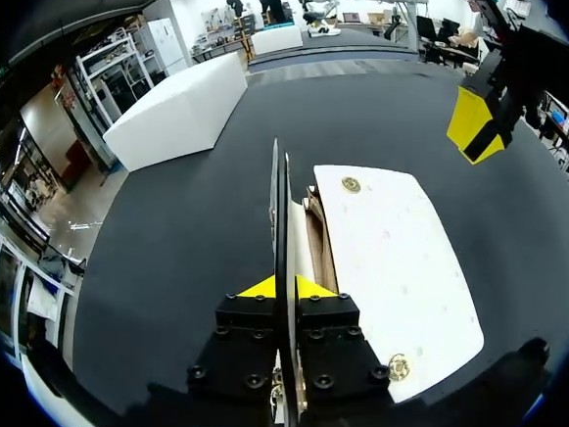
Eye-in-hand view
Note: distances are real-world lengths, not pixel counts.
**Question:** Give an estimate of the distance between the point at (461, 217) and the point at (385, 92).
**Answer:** approx 412mm

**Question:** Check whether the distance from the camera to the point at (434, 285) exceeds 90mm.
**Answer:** Yep.

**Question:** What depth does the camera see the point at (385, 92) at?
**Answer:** It's about 447mm away.

